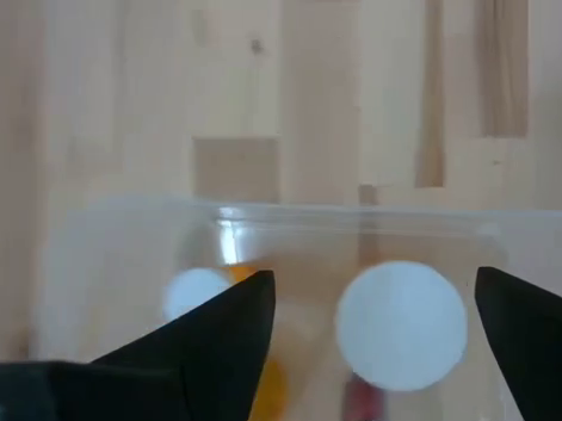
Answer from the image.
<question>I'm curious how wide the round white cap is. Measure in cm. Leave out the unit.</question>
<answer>4.4</answer>
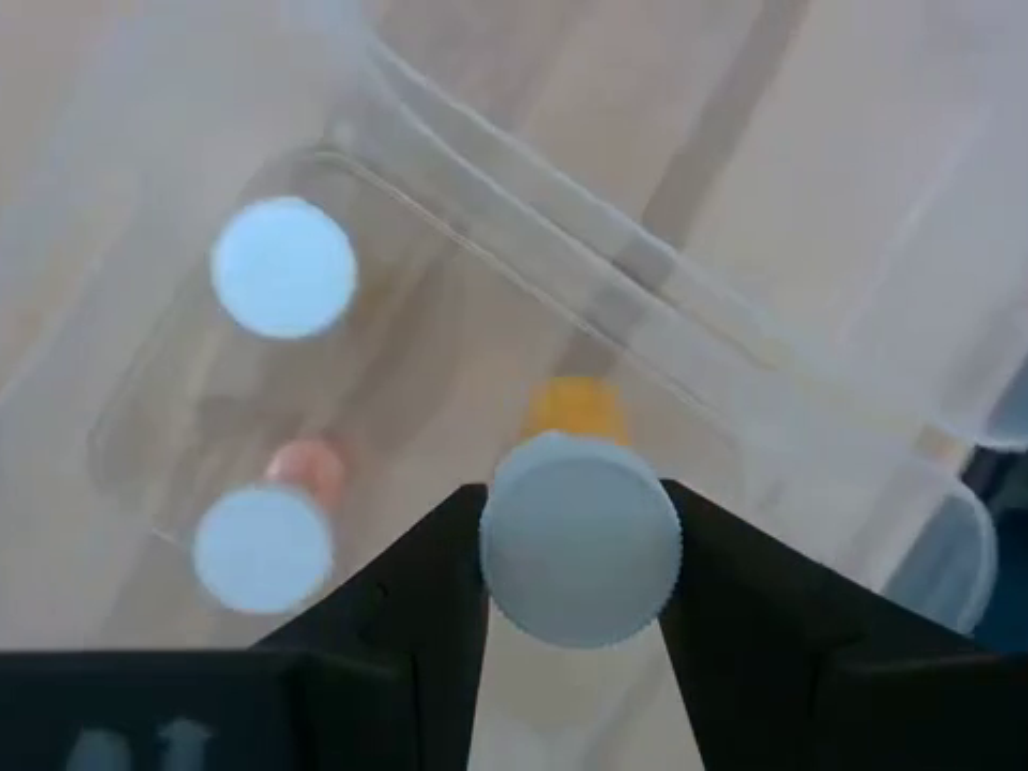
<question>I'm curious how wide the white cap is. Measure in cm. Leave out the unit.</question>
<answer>2.5</answer>
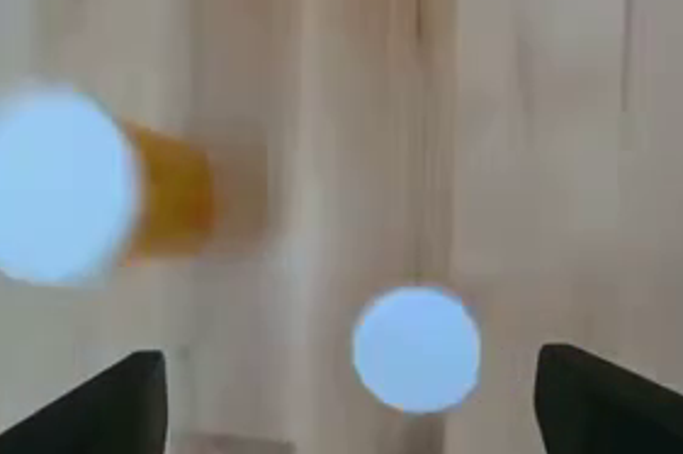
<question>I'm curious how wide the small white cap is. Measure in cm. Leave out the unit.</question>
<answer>2.6</answer>
